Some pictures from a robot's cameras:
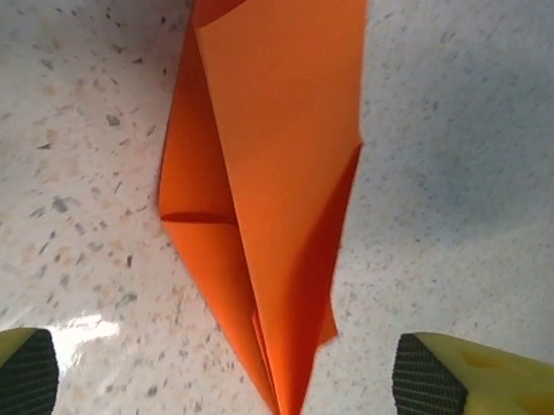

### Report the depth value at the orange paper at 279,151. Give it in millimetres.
144 mm

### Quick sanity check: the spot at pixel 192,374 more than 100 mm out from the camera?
yes

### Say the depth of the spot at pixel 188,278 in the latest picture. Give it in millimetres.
172 mm

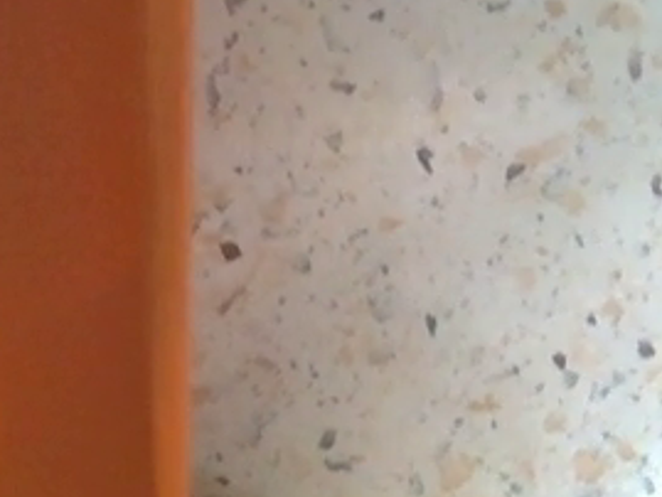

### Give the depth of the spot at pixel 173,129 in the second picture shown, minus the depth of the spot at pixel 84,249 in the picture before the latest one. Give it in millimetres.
-41 mm

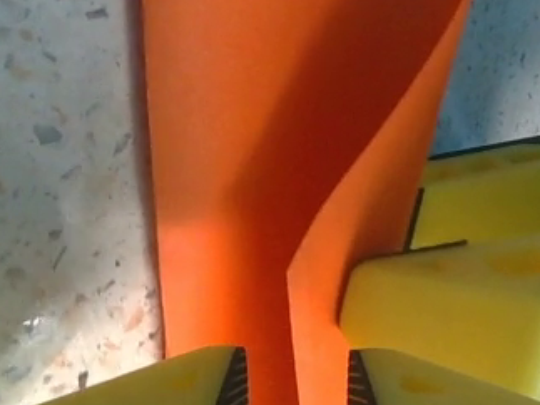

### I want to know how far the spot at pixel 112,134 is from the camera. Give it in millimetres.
96 mm

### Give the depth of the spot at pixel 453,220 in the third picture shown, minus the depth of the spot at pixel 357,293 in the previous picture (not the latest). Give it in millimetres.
48 mm

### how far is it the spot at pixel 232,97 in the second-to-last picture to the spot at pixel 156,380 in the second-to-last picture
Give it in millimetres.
31 mm

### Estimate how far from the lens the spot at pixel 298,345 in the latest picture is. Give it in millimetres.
115 mm

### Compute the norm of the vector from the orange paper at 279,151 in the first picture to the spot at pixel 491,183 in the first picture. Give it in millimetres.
224 mm

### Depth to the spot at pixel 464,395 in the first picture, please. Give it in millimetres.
73 mm

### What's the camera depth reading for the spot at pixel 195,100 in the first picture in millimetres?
154 mm

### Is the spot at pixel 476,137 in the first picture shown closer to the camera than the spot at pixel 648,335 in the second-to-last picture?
no

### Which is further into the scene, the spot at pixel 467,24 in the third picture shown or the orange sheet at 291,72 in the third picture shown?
the spot at pixel 467,24 in the third picture shown

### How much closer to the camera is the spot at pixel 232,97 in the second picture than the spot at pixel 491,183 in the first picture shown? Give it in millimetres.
228 mm

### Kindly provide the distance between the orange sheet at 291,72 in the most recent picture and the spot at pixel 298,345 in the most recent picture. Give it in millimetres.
48 mm

